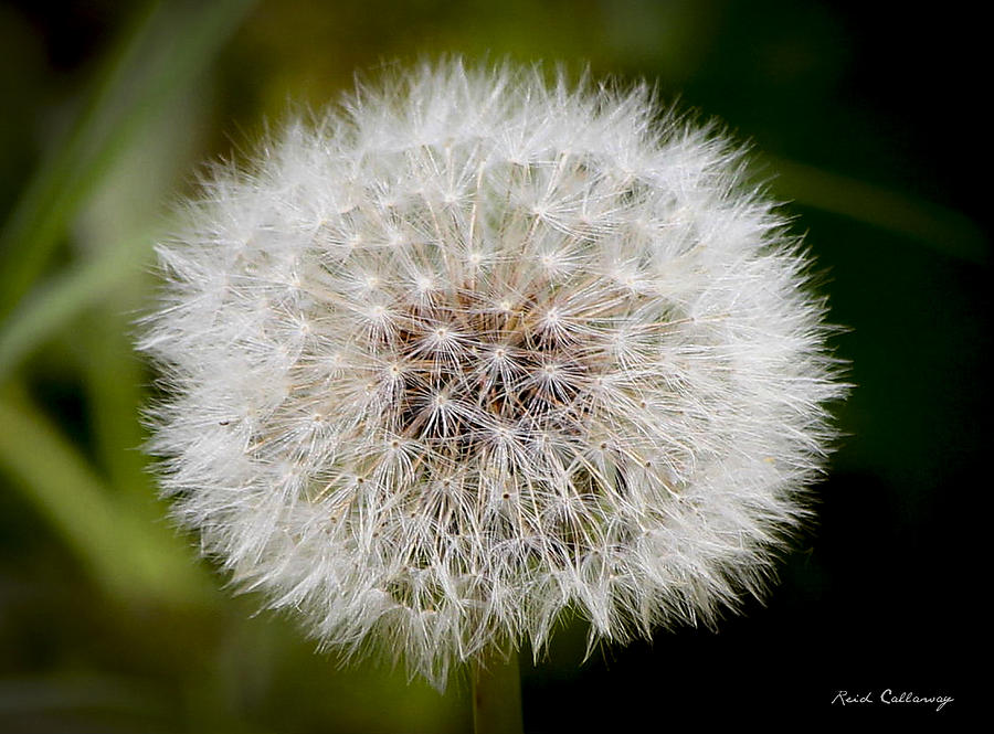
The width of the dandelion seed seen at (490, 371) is 4.5 centimetres.
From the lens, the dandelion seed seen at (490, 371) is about 8.6 centimetres away.
